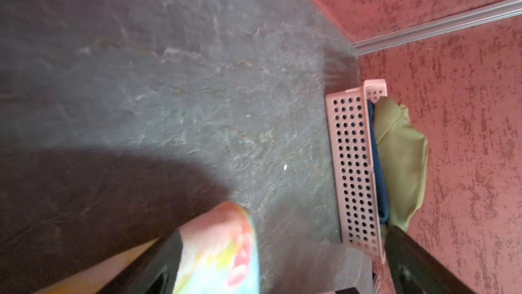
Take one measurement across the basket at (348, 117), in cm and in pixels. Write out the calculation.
Real size ≈ 31.3 cm
Opposite edges: (352, 247), (356, 88)
Size in the image = sqrt((356 - 352)^2 + (247 - 88)^2) = 159 px
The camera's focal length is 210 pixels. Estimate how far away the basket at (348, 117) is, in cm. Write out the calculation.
Depth = focal length * real size / size in the image = 210 * 31.3 / 159 = 41.3 cm
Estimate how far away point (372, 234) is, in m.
0.411
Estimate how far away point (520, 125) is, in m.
0.518
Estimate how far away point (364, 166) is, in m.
0.399
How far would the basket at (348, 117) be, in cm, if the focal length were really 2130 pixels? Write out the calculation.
Depth = focal length * real size / size in the image = 2130 * 31.3 / 159 = 419.3 cm
